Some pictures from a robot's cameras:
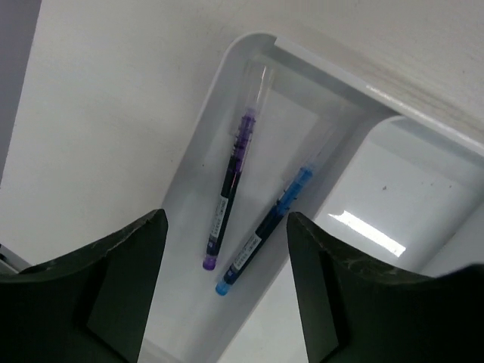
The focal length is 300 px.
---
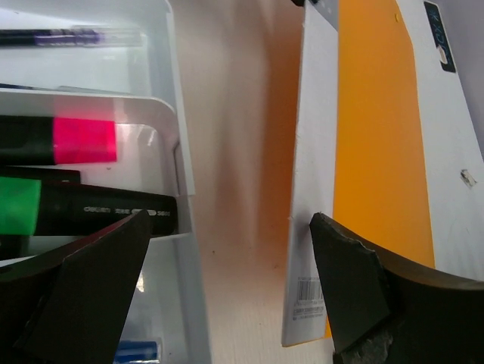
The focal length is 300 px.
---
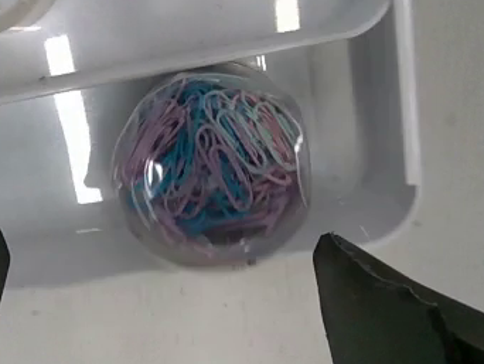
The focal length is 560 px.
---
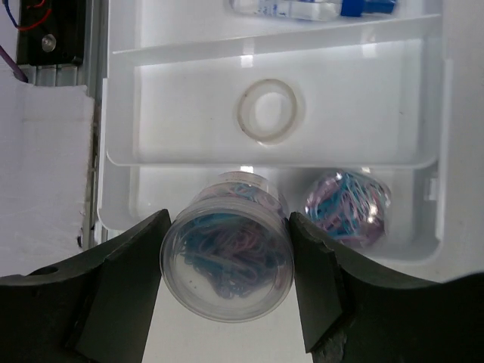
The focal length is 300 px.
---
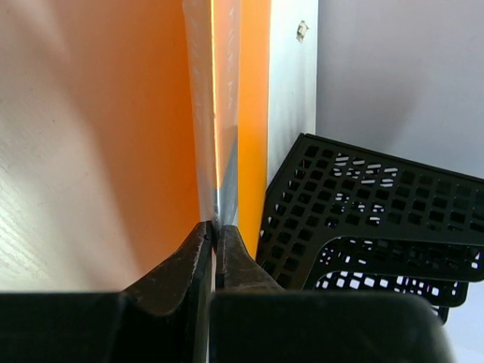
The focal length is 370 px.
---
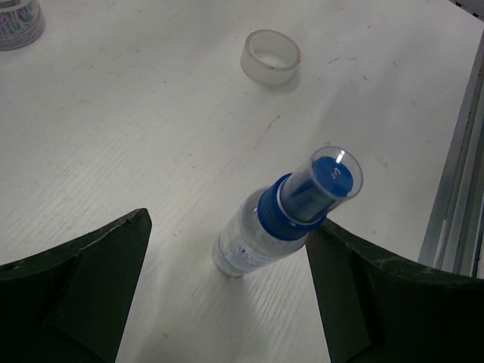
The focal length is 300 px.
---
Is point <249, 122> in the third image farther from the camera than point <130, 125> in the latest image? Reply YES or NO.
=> NO.
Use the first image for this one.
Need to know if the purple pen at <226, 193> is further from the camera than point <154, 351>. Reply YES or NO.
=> NO.
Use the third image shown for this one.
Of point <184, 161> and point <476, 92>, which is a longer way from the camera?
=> point <476, 92>
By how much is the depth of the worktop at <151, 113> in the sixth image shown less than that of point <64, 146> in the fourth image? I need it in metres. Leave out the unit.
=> 0.098
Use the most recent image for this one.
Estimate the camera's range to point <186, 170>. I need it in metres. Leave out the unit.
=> 0.216
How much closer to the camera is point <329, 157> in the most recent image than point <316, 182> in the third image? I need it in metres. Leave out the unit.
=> 0.119
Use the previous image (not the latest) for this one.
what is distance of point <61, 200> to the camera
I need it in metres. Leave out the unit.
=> 0.179
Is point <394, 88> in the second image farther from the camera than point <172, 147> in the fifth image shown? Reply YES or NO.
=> YES.
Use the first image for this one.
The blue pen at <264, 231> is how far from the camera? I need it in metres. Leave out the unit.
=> 0.194
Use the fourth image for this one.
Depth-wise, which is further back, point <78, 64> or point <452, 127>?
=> point <78, 64>
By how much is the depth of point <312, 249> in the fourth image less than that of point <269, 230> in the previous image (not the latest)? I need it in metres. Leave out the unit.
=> 0.328
